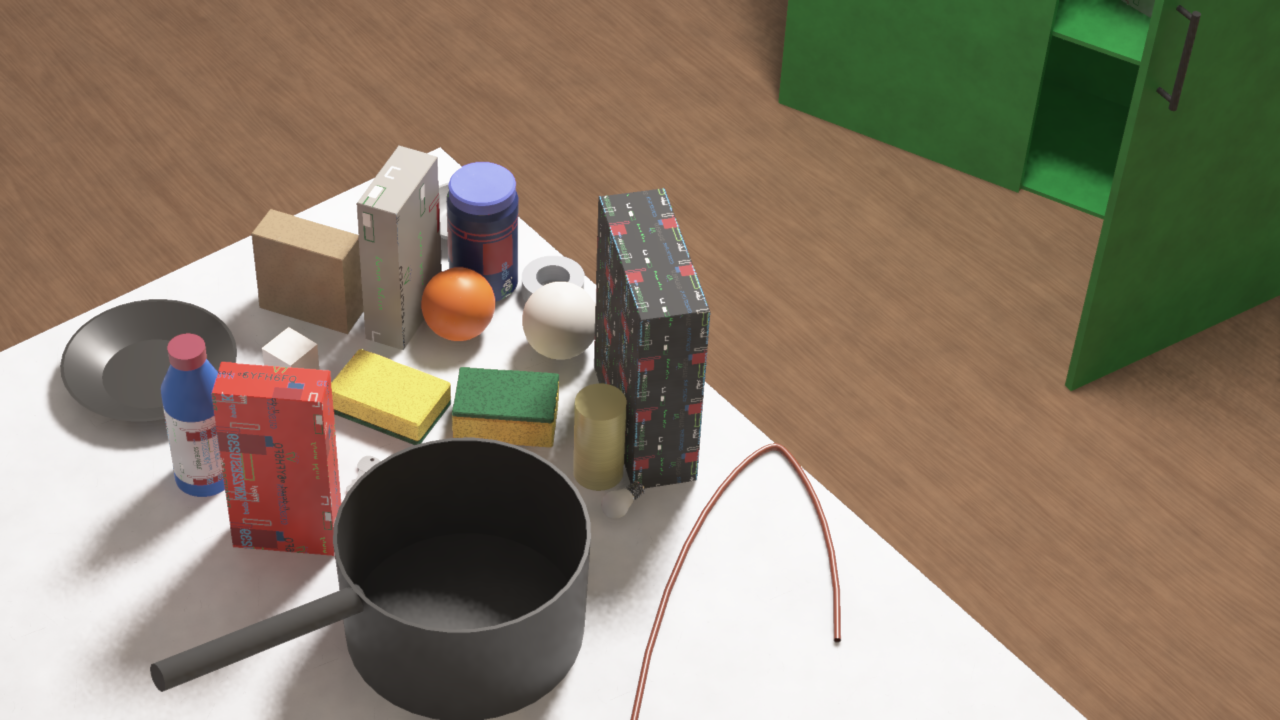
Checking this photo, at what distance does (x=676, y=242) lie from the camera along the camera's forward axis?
1.895 meters

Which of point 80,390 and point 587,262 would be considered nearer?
point 80,390

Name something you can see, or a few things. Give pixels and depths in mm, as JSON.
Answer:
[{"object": "cylinder", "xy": [599, 436], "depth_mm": 1921}]

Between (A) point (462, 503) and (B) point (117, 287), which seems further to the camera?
(B) point (117, 287)

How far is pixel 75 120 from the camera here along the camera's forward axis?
363.8 cm

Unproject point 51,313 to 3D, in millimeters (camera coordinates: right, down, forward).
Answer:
(-854, -68, 3325)

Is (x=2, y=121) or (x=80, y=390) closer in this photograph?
(x=80, y=390)

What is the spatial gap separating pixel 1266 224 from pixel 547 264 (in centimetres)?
151.0

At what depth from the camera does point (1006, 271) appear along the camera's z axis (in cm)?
346.1

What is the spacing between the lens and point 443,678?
1.752 meters

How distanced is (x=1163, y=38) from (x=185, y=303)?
135.7 cm

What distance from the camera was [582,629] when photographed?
183.2 cm

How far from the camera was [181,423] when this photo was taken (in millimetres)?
1886

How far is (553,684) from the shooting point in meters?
1.813

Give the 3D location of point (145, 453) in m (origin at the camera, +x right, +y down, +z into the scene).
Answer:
(-0.428, 0.081, 1.981)

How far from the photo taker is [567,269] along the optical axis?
2.138 meters

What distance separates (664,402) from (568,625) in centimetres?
22.3

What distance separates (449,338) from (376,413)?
11.7 centimetres
